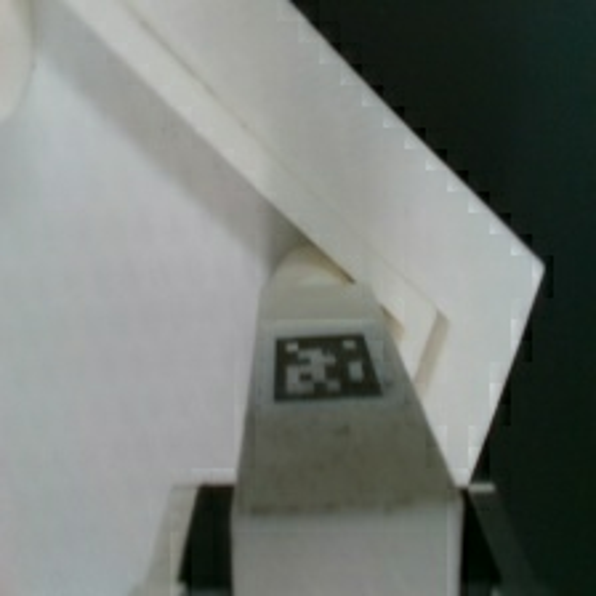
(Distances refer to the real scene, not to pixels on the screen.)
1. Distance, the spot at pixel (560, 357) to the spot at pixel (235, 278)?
Roughly 118 mm.
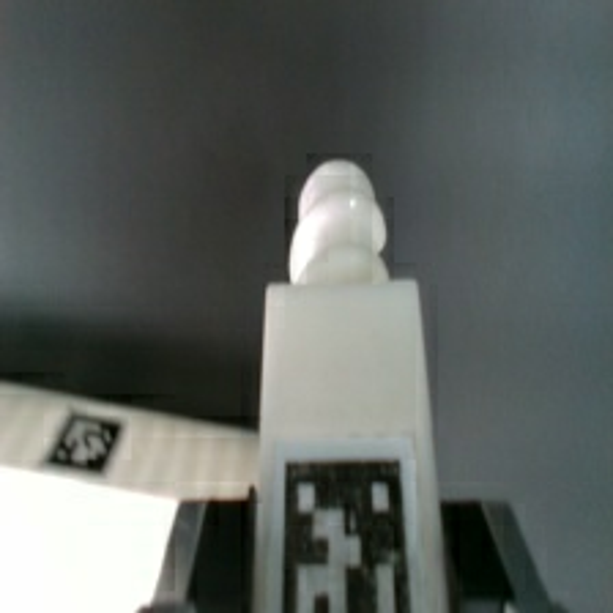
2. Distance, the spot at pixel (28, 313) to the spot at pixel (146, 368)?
Roughly 46 mm.
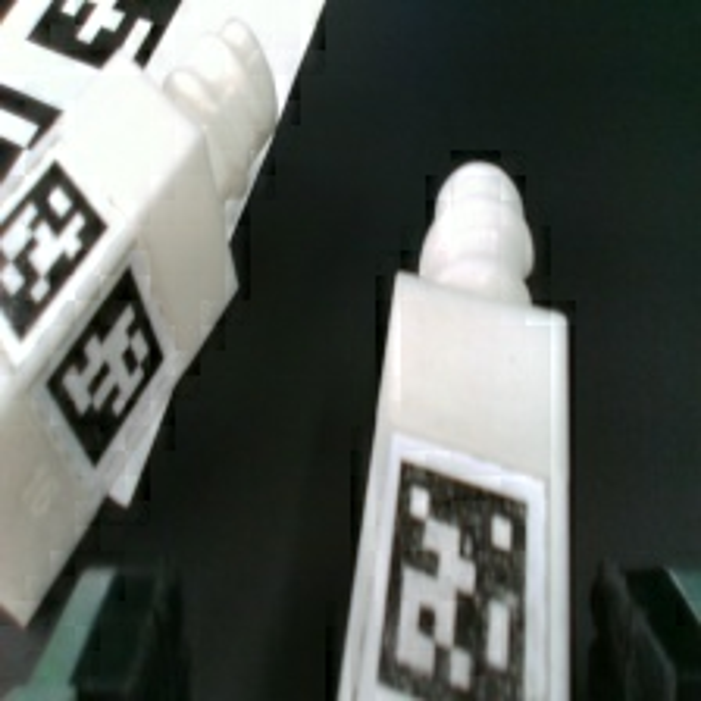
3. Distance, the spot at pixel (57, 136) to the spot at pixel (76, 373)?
Roughly 33 mm.
